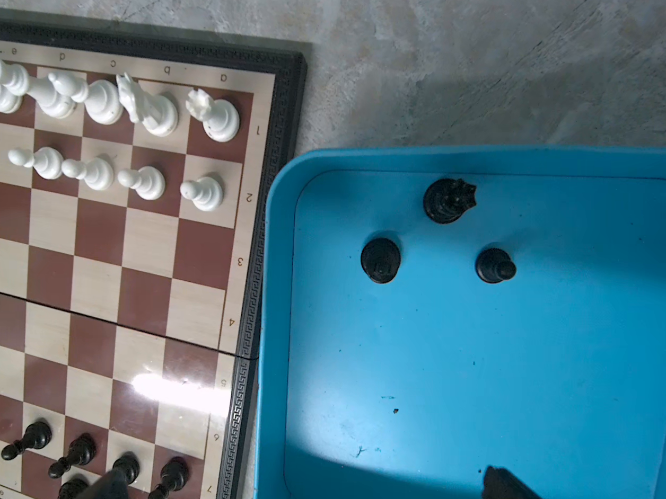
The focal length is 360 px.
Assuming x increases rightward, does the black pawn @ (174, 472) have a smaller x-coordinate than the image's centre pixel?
Yes.
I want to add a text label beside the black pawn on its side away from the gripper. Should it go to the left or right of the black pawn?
Left.
